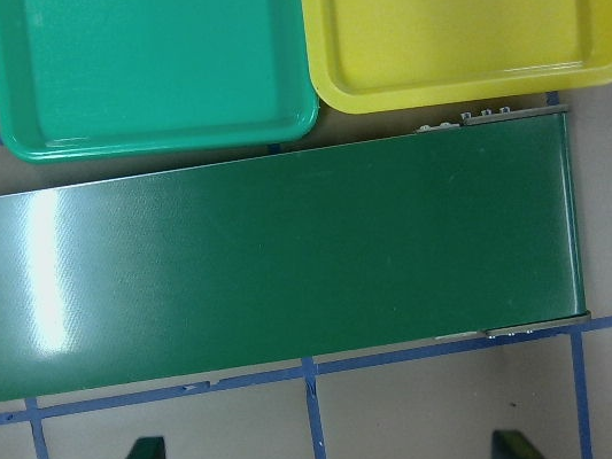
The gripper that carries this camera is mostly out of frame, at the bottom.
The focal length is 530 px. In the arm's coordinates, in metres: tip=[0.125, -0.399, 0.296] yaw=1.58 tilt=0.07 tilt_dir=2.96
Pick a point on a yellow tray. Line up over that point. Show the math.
Yellow tray: pixel (392, 41)
Spot straight below the gripper: (299, 318)
Gap right in the picture: about 0.083 m
Gap up in the picture: about 0.218 m
Picture right, in the arm's axes = (cos(yaw), sin(yaw)) = (cos(1.58), sin(1.58)) = (-0.009, 1.000)
Picture up, in the arm's axes = (-sin(yaw), cos(yaw)) = (-1.000, -0.009)
Move = gap right * picture right + gap up * picture up = 0.083 * (-0.009, 1.000) + 0.218 * (-1.000, -0.009) = (-0.219, 0.081) m
New position = tip + move = (0.125, -0.399) + (-0.219, 0.081) = (-0.094, -0.318) m
Length of the move = sqrt((-0.219)^2 + 0.081^2) = 0.233 m
Lined up to begin with (within 0.02 m)? 0.233 >= 0.02, so no
